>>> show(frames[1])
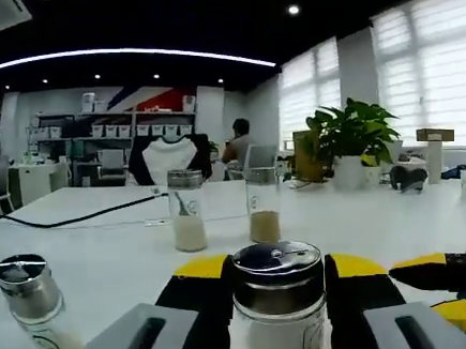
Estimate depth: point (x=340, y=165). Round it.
~0.8 m
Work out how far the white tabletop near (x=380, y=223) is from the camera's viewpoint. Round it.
~0.4 m
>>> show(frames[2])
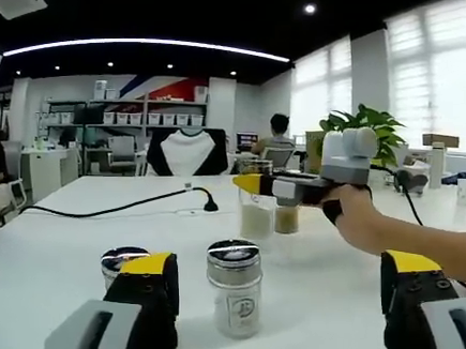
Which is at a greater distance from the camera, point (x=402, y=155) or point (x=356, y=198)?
point (x=402, y=155)
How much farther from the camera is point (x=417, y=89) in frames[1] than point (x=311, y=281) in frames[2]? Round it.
1.4 m
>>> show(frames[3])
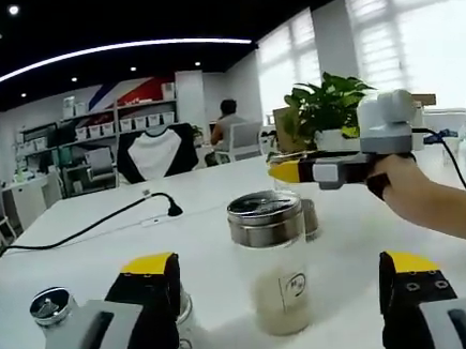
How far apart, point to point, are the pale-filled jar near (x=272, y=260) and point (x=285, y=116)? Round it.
~0.8 m
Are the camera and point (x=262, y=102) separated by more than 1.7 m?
yes
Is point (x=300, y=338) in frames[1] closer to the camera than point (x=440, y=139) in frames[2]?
yes
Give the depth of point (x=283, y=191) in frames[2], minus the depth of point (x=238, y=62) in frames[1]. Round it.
-4.2 m
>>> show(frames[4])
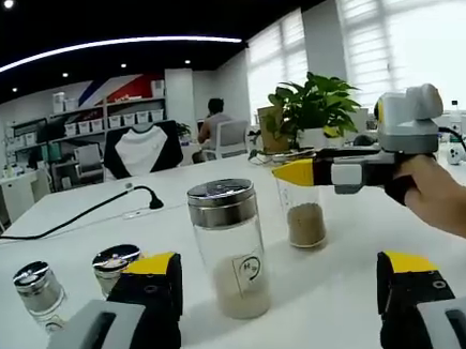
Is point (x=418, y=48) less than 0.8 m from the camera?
no
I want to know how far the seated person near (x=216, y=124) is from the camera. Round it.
~2.7 m
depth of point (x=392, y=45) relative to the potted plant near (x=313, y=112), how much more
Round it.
~0.8 m
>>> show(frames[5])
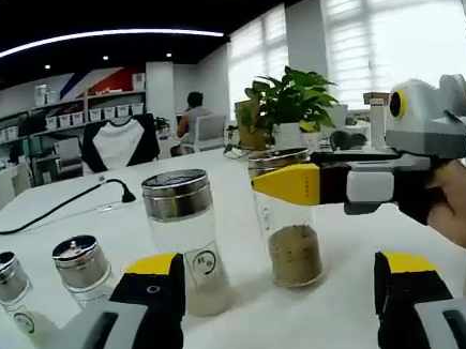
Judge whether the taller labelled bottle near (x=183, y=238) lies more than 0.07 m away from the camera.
yes
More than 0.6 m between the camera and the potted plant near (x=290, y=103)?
yes
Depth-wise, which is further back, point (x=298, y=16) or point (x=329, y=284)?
point (x=298, y=16)
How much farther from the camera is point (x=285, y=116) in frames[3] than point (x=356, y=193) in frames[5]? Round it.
0.7 m
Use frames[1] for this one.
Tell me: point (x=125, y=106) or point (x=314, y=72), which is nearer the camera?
point (x=314, y=72)
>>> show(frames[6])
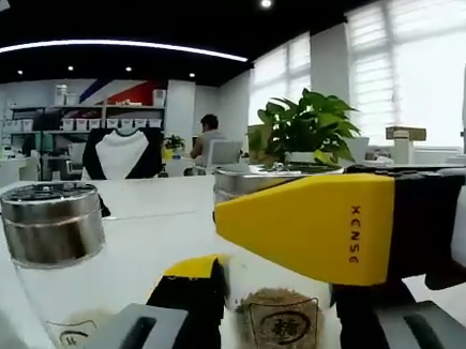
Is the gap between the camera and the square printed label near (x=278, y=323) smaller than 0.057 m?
no
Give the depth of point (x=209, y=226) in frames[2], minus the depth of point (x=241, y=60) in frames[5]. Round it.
-3.2 m
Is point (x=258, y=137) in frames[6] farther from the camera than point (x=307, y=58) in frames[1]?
no
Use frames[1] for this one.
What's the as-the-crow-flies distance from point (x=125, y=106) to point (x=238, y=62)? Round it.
~2.8 m
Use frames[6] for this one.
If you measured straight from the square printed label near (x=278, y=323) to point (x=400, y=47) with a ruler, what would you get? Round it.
~2.5 m
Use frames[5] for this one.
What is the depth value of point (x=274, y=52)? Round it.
~2.9 m
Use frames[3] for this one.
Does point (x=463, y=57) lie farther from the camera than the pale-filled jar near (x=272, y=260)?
yes
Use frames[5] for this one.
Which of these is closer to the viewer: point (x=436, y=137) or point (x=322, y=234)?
point (x=436, y=137)
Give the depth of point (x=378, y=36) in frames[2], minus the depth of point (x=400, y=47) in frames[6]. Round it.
0.5 m
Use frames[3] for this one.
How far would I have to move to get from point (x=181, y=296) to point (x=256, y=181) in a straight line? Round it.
~0.6 m
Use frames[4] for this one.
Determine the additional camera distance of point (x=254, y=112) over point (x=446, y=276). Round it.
~4.0 m
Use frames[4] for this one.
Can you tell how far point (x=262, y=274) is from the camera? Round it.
~0.2 m
